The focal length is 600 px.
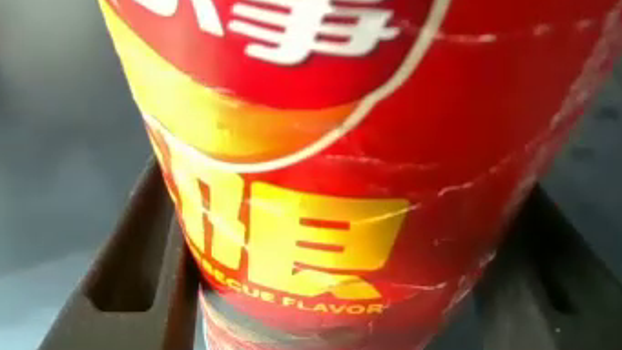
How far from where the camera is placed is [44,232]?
25.0 cm

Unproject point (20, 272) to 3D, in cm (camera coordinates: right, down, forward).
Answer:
(-11.8, 4.0, 23.9)

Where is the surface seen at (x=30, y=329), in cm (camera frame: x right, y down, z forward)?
(-10.8, 5.9, 22.5)

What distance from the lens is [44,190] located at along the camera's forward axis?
26.3 centimetres

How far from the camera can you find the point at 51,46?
31.8 cm

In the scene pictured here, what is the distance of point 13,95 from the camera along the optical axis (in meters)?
0.297

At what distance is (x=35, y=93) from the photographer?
0.297 meters

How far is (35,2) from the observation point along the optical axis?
1.116 feet

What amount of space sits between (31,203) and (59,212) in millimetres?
15

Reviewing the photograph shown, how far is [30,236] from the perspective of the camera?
0.249m

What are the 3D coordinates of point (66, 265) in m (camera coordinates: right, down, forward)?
(-0.100, 0.037, 0.240)

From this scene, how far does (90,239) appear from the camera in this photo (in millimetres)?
246

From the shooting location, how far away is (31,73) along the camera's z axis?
30.6cm
